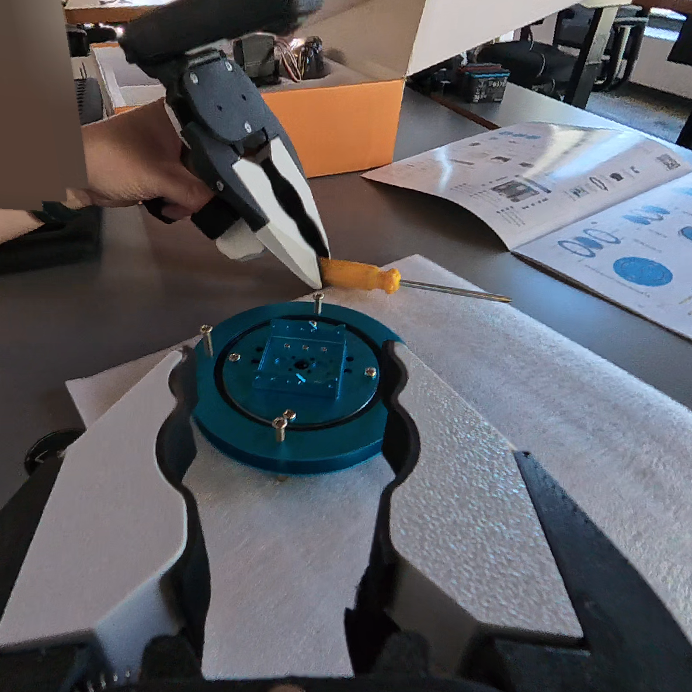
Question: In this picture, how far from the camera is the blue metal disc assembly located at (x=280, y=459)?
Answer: Around 19.9cm.

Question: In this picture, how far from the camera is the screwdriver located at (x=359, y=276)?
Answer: Around 34.5cm.

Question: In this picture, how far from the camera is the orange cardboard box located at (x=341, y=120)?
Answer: Around 50.4cm.

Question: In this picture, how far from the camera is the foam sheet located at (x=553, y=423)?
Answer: Around 26.5cm.

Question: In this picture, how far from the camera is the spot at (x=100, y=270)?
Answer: Around 36.9cm.

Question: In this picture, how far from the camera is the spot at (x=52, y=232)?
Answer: Around 37.7cm.

